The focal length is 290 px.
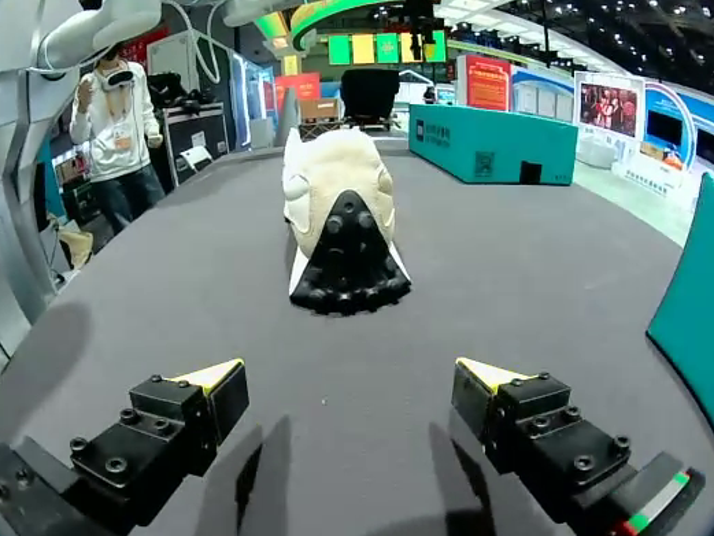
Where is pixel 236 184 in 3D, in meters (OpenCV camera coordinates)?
(-0.249, -0.172, 0.547)

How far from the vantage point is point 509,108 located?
5.504m

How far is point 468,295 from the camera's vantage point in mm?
218

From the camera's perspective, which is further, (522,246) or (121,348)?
(522,246)

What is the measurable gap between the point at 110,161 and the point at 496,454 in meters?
1.612

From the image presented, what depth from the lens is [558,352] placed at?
15.7 centimetres

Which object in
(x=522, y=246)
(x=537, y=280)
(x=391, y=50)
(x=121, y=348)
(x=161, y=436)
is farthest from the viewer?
(x=391, y=50)

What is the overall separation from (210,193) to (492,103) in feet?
23.205

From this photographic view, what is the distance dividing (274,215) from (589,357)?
38.5cm

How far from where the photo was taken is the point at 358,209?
175mm

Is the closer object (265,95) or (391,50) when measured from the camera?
(391,50)

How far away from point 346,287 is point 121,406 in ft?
0.587

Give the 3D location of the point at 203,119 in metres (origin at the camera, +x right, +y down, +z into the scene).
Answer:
(-1.311, -1.264, 2.003)

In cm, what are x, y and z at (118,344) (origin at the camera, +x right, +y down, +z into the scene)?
(-19.2, 6.4, 17.1)

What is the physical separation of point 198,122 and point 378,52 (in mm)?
4800

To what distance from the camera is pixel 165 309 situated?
21.3 cm

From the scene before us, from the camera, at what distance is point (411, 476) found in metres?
0.106

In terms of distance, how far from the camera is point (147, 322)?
0.644 ft

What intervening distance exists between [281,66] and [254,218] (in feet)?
22.657

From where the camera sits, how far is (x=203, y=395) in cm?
7.8

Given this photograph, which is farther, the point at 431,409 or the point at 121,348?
the point at 121,348

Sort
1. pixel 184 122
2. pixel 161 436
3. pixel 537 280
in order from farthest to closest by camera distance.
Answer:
1. pixel 184 122
2. pixel 537 280
3. pixel 161 436

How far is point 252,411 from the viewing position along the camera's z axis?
0.454 ft
